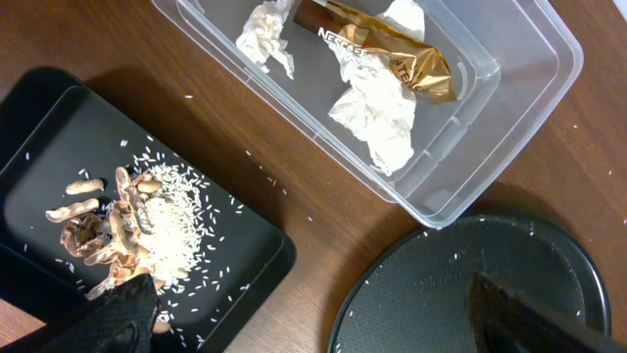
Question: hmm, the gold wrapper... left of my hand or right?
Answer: right

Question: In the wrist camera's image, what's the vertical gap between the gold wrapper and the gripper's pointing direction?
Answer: up: 2.6in

